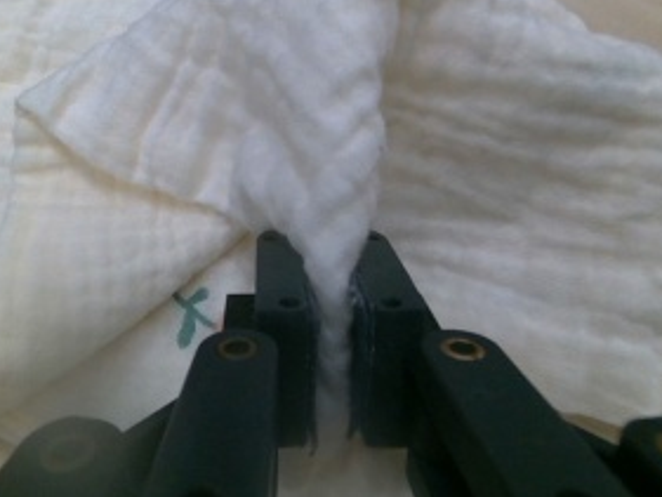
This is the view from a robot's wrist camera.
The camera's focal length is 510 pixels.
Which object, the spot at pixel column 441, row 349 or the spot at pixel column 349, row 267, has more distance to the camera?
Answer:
the spot at pixel column 349, row 267
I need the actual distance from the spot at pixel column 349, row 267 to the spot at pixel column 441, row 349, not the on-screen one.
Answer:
25 mm
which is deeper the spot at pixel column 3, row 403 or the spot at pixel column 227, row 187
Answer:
the spot at pixel column 227, row 187
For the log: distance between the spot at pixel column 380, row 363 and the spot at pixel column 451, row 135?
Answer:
54 mm
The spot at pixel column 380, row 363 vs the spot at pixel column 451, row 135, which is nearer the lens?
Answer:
the spot at pixel column 380, row 363
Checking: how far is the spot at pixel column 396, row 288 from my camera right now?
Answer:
82 mm
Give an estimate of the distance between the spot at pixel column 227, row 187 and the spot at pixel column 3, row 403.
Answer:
60 mm
